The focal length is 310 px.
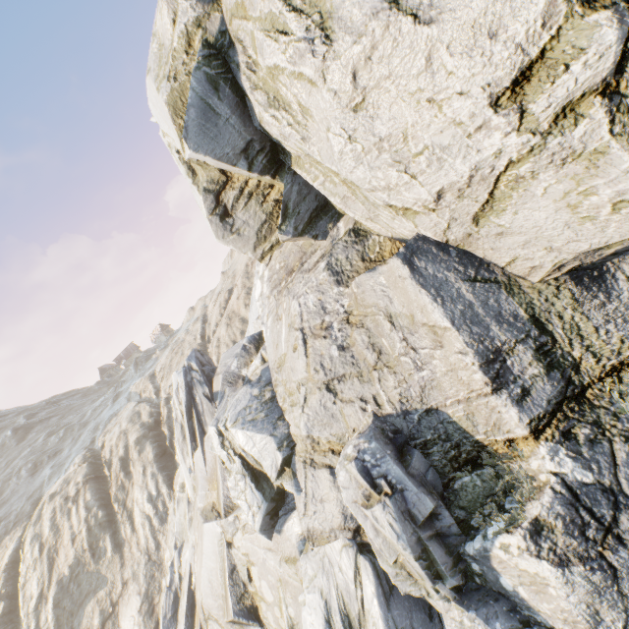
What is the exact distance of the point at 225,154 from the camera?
10.3 metres

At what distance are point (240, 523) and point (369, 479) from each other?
9543mm

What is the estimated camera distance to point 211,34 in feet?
30.4

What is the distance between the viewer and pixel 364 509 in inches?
318

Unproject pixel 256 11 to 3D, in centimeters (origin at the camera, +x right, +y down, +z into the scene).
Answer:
(-142, -736, 763)

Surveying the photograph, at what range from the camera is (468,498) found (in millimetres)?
7887

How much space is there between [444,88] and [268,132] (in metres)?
5.95

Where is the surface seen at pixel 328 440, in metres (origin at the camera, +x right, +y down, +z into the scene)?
(0.49, 4.34, 10.80)

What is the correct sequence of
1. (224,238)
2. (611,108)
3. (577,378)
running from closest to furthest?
(611,108), (577,378), (224,238)

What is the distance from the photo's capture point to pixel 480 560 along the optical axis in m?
7.38

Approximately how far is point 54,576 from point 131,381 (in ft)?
122

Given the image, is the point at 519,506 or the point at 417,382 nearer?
the point at 519,506

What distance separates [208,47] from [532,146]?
31.1 ft

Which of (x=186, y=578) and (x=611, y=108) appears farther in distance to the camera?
(x=186, y=578)

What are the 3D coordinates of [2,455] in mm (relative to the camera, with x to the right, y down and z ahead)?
(-61640, 27859, 62125)

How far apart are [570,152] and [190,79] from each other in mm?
10696

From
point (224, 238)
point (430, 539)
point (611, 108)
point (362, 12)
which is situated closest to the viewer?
point (611, 108)

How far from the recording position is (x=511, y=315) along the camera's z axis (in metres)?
7.41

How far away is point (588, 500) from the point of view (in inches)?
245

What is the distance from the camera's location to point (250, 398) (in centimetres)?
1440

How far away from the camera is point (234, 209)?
13680 mm

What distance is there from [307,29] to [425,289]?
630cm

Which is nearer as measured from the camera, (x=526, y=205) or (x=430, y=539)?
(x=526, y=205)
